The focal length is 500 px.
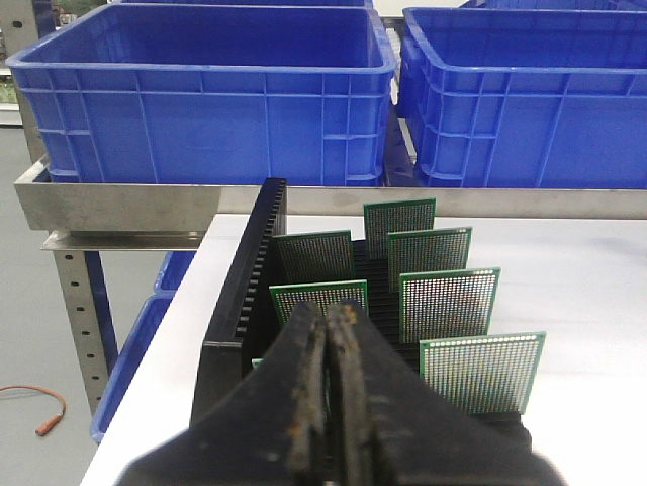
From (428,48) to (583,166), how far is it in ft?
0.764

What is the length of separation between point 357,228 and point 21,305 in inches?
56.63

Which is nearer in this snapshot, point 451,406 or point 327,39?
point 451,406

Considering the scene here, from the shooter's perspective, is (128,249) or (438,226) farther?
(128,249)

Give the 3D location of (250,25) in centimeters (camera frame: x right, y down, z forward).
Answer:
(-11.6, -30.6, 78.2)

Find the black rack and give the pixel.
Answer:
(244,294)

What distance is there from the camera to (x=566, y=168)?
0.600 metres

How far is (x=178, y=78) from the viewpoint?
0.530m

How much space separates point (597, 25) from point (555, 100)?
342 mm

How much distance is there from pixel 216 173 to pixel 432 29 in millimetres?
430

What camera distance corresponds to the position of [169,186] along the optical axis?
595 mm

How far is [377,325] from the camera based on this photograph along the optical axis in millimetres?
378

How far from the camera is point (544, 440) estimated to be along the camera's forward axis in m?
0.320

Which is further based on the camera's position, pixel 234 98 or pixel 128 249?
pixel 128 249

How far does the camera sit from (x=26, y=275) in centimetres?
174.1

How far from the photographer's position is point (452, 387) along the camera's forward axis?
0.911 ft

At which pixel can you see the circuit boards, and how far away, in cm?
(447, 305), 32.8 cm

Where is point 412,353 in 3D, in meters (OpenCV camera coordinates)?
(0.062, 0.091, 0.347)

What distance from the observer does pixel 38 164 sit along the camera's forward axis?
63.1cm
